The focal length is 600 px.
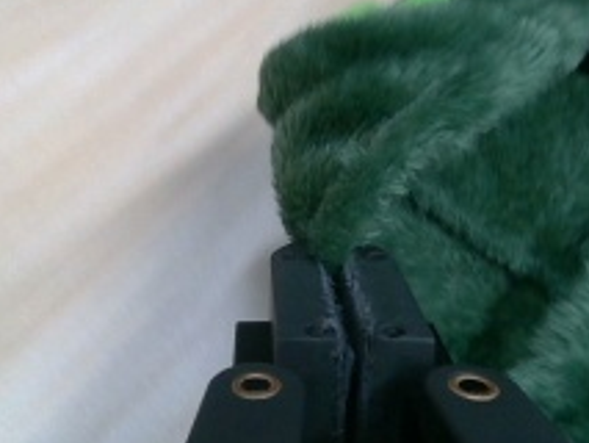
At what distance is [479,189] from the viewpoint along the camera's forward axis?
14.8cm

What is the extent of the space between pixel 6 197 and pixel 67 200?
0.063 feet

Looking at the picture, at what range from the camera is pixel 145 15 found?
0.240 m

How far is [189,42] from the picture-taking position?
23.4cm

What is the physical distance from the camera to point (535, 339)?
0.407ft

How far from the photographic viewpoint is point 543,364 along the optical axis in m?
0.117

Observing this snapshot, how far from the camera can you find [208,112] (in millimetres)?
216

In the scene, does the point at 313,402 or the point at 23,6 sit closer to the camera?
the point at 313,402

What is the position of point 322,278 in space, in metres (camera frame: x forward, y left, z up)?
(0.096, -0.004, -0.009)

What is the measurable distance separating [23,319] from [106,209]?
0.043 meters

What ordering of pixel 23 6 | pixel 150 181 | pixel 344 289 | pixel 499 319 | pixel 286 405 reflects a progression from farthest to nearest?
pixel 23 6 → pixel 150 181 → pixel 499 319 → pixel 344 289 → pixel 286 405

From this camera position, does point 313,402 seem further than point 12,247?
No

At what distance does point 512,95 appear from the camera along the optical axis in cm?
10.0

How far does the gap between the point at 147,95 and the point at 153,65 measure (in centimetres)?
1.6

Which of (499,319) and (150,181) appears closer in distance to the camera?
(499,319)

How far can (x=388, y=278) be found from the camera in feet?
0.311

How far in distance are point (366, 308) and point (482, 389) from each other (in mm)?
20

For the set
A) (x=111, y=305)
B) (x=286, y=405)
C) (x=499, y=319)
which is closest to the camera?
(x=286, y=405)

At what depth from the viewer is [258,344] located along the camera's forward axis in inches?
3.50

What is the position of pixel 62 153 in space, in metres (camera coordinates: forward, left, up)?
(0.200, 0.078, 0.023)

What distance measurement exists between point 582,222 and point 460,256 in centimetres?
3.3

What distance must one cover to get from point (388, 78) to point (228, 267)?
0.095 metres

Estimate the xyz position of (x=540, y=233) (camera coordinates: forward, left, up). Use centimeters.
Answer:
(15.0, -6.1, -0.3)
